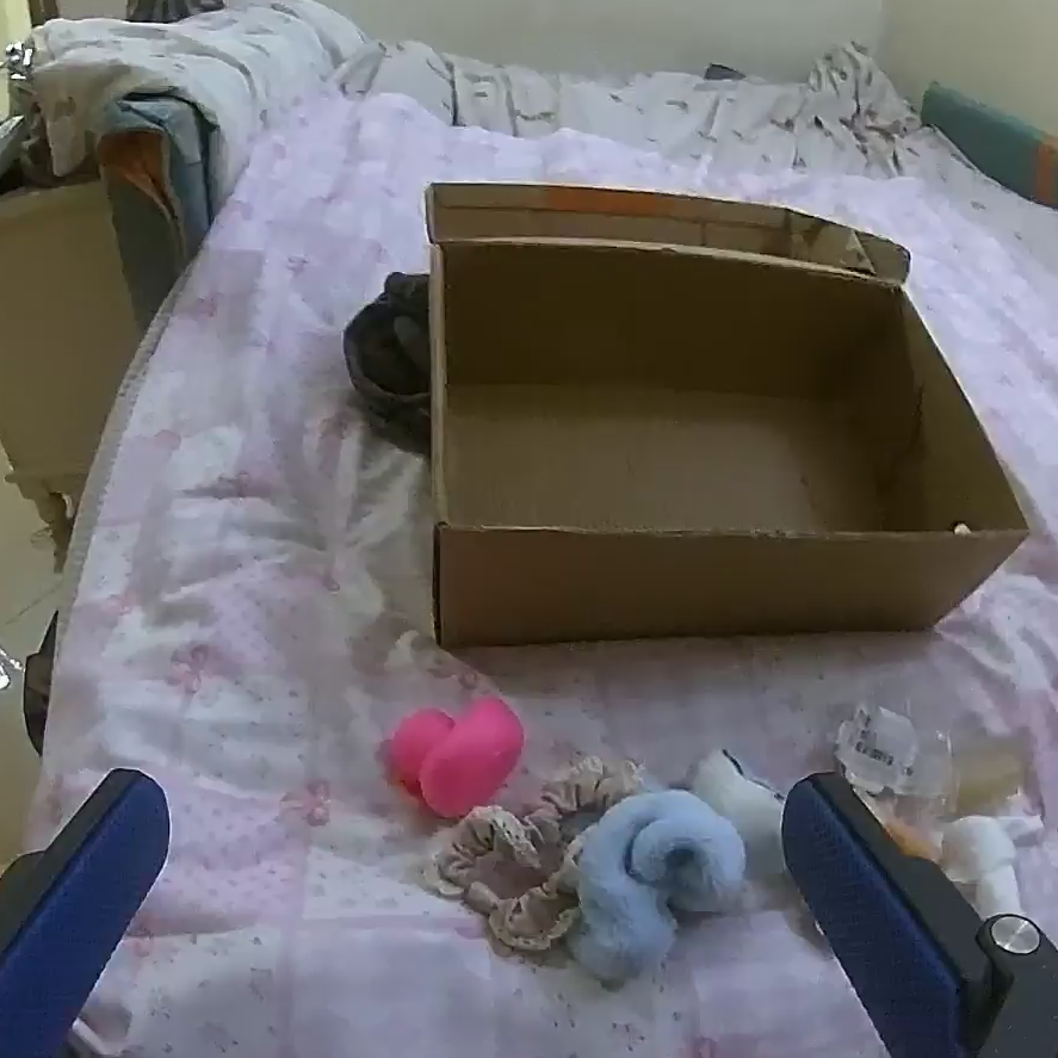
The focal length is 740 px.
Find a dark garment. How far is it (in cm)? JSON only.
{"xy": [388, 344], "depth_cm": 45.0}
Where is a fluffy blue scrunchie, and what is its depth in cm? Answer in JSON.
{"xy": [651, 874], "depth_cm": 20.0}
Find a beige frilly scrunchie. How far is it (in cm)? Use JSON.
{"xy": [519, 849], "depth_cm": 23.5}
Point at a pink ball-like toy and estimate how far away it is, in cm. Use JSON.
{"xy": [461, 754], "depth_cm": 25.8}
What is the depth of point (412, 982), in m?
0.207
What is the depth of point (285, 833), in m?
0.261
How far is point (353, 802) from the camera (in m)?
0.275
